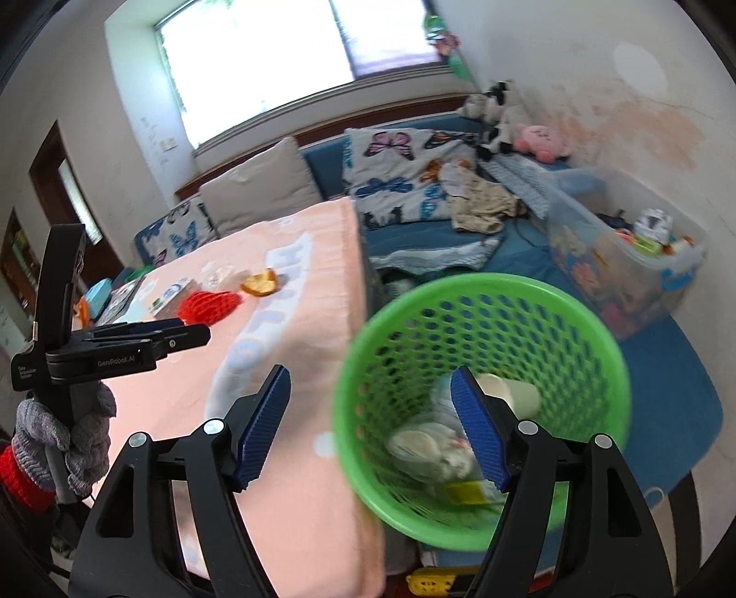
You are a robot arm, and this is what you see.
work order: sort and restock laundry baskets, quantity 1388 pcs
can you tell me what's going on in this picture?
a gripper is held over a green plastic basket with some rubbish-like items in it, beside a table with a pink cloth, while a gloved hand holds another gripper on the left and a blue sofa with cushions and soft toys sits behind.

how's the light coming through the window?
it's so bright that the window is blown out to white.

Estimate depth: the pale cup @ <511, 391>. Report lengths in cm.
Roughly 28.0 cm.

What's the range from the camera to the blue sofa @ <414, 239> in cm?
Estimated at 98.9 cm.

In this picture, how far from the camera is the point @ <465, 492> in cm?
Estimated at 26.3 cm.

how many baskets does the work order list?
1388 pcs

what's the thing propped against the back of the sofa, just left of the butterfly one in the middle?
it's a plain light grey or beige cushion.

